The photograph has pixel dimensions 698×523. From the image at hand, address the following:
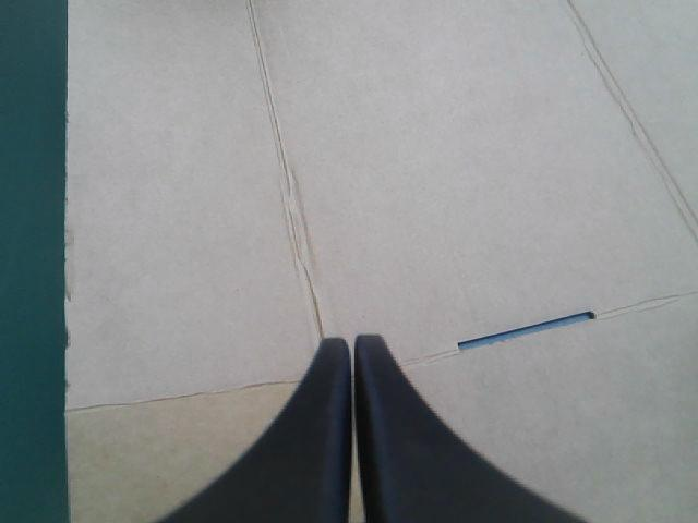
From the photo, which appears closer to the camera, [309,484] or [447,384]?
[309,484]

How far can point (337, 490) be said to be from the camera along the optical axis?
0.211 ft

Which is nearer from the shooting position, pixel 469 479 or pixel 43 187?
pixel 469 479

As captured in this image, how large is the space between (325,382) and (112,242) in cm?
20.7

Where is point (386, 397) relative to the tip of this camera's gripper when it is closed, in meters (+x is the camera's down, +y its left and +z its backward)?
(-0.005, -0.005, 0.031)

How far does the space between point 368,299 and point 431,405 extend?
0.172ft

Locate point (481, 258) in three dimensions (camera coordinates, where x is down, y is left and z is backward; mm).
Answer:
(11, -62, -245)

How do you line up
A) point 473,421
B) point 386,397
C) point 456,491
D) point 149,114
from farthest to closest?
point 149,114
point 473,421
point 386,397
point 456,491

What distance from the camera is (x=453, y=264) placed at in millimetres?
245

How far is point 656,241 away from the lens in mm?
240

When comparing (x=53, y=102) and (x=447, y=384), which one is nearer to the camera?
(x=447, y=384)

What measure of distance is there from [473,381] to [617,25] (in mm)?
209

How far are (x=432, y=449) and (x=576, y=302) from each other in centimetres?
18.1

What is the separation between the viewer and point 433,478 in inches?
2.62

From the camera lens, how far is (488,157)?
26.7 cm

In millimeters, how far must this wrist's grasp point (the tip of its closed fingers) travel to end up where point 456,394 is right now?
116

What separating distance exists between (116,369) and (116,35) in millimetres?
202

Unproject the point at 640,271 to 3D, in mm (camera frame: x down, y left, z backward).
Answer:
(16, -128, -235)

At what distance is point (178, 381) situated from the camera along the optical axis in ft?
0.774

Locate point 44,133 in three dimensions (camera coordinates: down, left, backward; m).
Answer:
(-0.056, 0.166, -0.301)

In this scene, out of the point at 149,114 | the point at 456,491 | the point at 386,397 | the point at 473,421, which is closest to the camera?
the point at 456,491

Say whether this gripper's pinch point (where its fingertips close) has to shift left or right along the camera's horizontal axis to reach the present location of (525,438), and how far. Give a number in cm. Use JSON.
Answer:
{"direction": "right", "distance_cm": 6.9}

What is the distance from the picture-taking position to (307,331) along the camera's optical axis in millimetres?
239

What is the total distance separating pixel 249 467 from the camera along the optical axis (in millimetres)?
70

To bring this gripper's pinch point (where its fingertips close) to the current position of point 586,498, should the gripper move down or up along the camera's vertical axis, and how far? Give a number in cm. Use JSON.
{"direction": "down", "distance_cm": 6.6}

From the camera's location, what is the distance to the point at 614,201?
9.85 inches

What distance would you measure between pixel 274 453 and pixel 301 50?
0.881 ft
